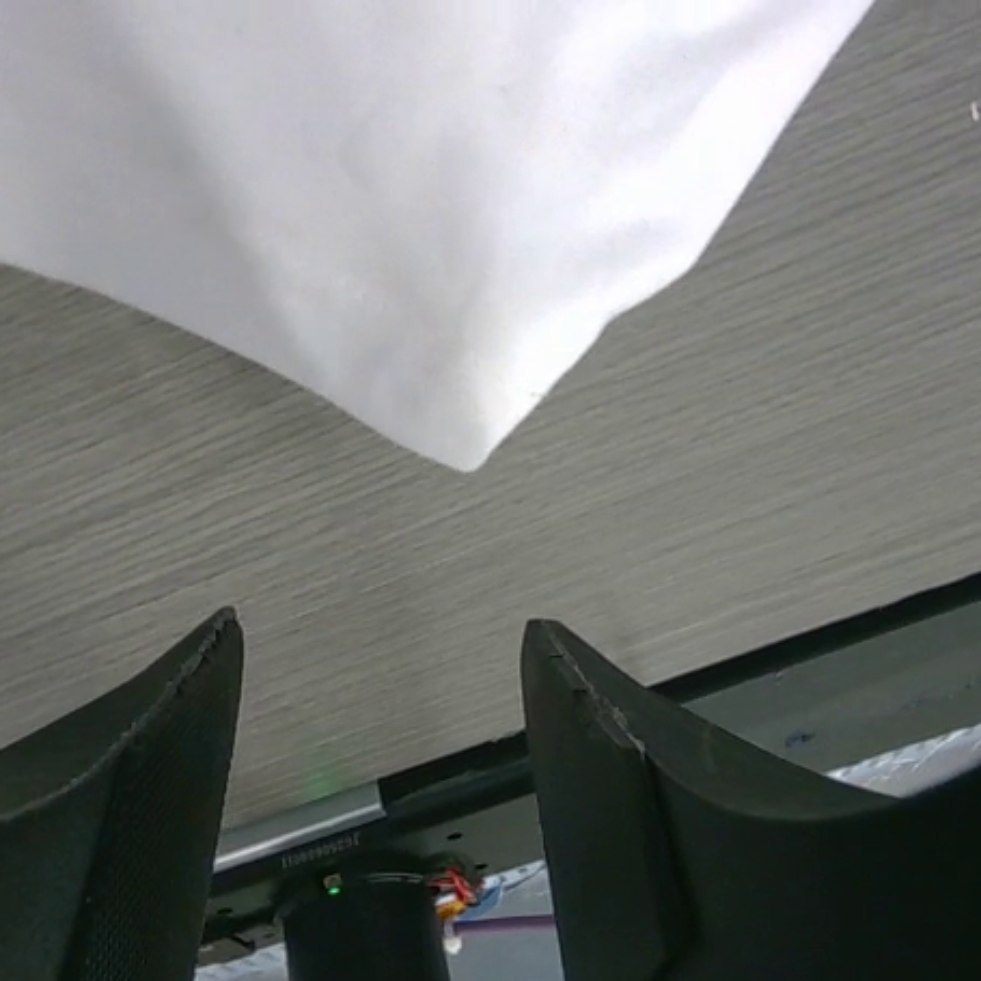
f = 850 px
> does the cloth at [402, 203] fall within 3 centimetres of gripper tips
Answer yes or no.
no
